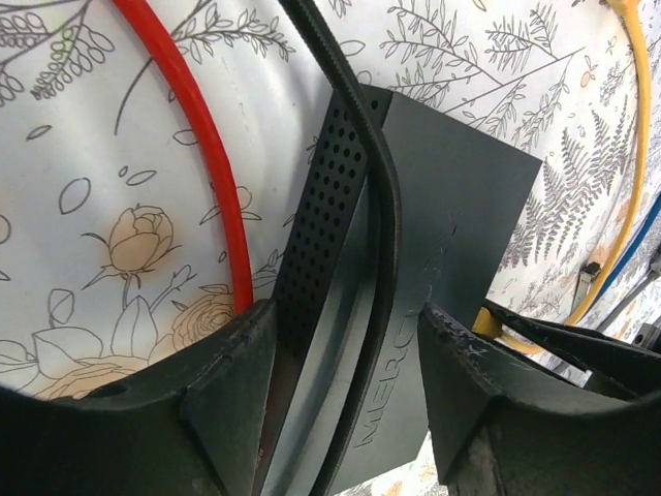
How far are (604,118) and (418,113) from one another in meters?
0.197

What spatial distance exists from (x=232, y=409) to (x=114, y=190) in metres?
0.060

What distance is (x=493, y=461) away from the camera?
0.071 m

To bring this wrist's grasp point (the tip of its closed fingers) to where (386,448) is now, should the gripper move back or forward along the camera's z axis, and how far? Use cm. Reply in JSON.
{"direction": "forward", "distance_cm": 5.1}

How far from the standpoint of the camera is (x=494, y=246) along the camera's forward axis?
188 mm

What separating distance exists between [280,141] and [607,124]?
23.7 cm

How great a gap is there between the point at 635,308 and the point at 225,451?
0.591 meters

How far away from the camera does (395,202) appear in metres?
0.133

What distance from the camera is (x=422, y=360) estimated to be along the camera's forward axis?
0.457 feet

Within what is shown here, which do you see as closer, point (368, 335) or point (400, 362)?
point (368, 335)

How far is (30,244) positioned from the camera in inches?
4.10

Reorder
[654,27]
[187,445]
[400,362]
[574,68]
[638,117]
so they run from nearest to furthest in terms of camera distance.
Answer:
[187,445], [400,362], [574,68], [654,27], [638,117]

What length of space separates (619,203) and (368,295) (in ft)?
0.963

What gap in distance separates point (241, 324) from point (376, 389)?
0.079 metres

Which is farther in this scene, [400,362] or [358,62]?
[400,362]

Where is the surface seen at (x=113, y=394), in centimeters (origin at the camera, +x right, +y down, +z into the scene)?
(-3.5, 2.4, 7.2)

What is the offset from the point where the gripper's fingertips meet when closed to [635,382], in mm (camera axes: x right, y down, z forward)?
(121, 35, 25)

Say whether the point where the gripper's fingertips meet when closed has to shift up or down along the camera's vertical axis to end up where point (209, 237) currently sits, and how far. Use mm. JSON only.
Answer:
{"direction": "up", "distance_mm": 23}

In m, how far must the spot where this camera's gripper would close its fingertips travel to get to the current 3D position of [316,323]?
0.013

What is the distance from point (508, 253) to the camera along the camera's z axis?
0.255 meters

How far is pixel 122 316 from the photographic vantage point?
0.409 ft

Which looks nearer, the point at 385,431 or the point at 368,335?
the point at 368,335

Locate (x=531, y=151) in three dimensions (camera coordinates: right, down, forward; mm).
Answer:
(104, -50, 224)

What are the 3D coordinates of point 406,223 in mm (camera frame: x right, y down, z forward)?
(25, -8, 146)

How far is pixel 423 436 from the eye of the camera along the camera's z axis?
0.219 metres

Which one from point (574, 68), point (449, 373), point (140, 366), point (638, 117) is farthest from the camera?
point (638, 117)

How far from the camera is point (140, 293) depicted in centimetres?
12.6
